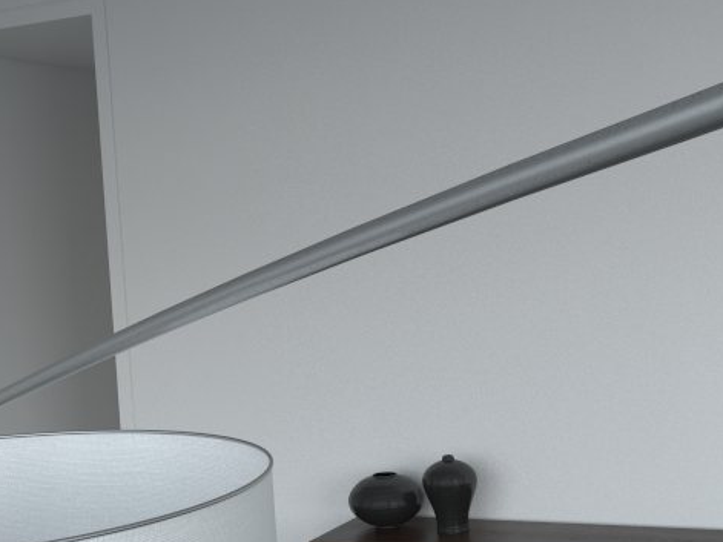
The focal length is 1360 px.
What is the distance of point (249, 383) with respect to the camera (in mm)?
4835

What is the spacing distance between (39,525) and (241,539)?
1.17 feet

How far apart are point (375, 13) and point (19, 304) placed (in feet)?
7.88

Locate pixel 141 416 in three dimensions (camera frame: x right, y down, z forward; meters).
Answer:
(-0.81, 0.54, 5.05)

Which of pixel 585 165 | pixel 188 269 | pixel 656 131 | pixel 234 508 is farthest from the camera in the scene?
pixel 188 269

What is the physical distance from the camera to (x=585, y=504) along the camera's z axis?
4.32 meters

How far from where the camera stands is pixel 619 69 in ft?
13.7

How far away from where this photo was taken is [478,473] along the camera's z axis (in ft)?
14.7

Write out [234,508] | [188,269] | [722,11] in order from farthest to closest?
[188,269]
[722,11]
[234,508]

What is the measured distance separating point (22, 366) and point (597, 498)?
285 cm

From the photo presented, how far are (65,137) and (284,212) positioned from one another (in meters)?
2.03

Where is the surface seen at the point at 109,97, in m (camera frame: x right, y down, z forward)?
(-0.94, -0.65, 5.02)

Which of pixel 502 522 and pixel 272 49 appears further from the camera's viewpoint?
pixel 272 49

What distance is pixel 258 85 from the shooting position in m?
4.74

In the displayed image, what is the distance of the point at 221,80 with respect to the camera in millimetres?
4802

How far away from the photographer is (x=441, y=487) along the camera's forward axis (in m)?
4.22

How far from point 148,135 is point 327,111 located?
75 centimetres

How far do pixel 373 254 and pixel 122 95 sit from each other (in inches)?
46.1

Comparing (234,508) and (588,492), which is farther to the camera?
(588,492)

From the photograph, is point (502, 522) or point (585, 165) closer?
point (585, 165)

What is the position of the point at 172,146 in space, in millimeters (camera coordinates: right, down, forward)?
(-685, -451, 4912)

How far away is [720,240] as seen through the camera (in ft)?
13.4

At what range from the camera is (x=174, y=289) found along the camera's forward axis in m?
4.95
